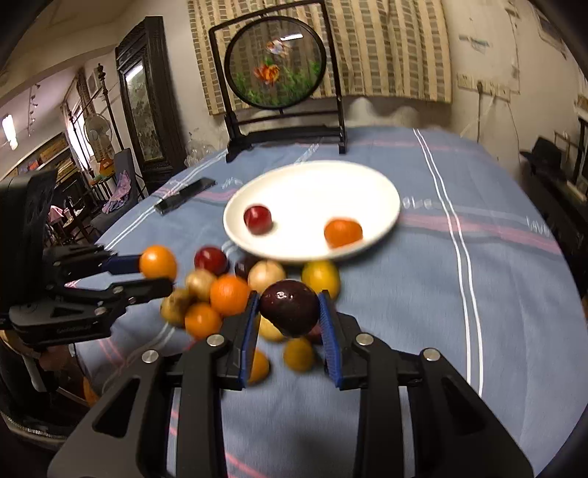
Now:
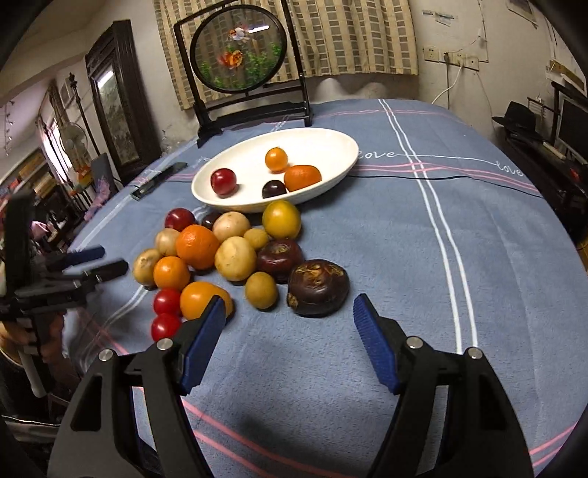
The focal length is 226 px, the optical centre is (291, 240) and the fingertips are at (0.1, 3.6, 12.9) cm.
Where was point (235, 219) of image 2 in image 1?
[273, 272]
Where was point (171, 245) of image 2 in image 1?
[204, 291]
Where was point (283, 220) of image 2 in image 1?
[324, 282]
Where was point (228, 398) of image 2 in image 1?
[264, 451]
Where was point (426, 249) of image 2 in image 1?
[453, 321]
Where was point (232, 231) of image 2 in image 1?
[268, 282]
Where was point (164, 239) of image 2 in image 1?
[196, 283]
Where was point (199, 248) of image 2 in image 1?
[236, 304]
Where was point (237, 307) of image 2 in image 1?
[272, 367]
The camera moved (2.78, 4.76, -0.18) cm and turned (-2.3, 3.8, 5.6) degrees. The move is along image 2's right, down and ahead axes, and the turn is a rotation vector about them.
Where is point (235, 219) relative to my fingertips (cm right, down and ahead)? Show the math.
Match in image 1: (273, 272)
Lens distortion: small
With the camera's turn undone = (273, 272) rotated by (2.3, -3.8, -5.6) degrees = (261, 265)
Disparity in y = 265 - 219 = 46 px
Pixels from centre = 265 - 240 = 25 px
Depth = (focal length * move down - pixels from centre * move ahead) / disparity = (226 * 4.76 - 25 * (-0.18)) / 46 = (1075.76 - (-4.5)) / 46 = 1080.26 / 46 = 23.5 cm
Right of the camera = (x - centre x) * depth / focal length = (235 - 291) * 23.5 / 226 = -5.8 cm
Down from the camera = (y - centre y) * depth / focal length = (219 - 240) * 23.5 / 226 = -2.2 cm
Offset = (right, down, depth) - fingertips = (-5.8, -2.2, 23.5) - (0.1, 3.6, 12.9) = (-5.9, -5.8, 10.6) cm
Between the fingers? no
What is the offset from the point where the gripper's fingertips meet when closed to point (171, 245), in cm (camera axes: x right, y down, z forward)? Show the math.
Match in image 1: (204, 291)
Lens distortion: too large to triangulate
Depth by eye ≈ 21.7 cm
Right of the camera ≈ -12.8 cm
Down from the camera ≈ 0.6 cm
Offset = (right, down, depth) - fingertips = (-12.8, 0.6, 21.7) - (0.1, 3.6, 12.9) = (-12.9, -3.0, 8.8) cm
Between the fingers? no
